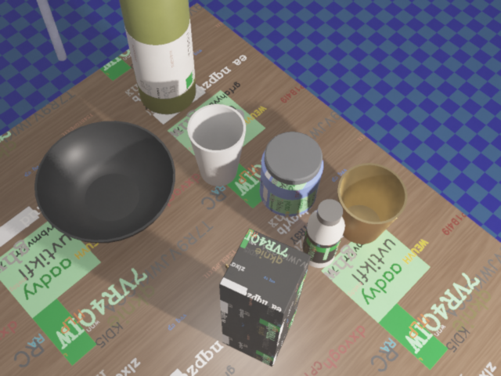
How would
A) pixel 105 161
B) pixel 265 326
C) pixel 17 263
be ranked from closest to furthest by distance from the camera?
pixel 265 326 < pixel 17 263 < pixel 105 161

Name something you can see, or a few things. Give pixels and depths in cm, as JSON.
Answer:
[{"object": "jar", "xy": [290, 174], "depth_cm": 79.9}, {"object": "bottle", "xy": [324, 233], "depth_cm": 76.5}]

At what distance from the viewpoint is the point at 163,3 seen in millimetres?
770

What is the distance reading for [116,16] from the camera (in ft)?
7.019

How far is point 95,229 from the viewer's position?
0.857m

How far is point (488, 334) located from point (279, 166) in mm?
343

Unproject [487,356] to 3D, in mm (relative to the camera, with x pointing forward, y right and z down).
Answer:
(795, 298, 213)

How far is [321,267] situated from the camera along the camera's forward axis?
0.848 meters

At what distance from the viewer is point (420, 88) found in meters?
2.018

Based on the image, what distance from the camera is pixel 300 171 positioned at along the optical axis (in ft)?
2.627

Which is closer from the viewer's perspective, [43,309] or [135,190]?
[43,309]

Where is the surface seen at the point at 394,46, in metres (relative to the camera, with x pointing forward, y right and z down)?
(2.102, 0.481, -0.471)

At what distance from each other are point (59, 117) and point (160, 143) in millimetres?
192

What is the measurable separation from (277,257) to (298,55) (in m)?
1.540

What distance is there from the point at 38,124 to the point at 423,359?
63.9 cm

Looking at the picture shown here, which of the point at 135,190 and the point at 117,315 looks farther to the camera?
the point at 135,190

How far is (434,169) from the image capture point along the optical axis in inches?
73.71

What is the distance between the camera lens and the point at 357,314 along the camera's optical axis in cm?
81.8
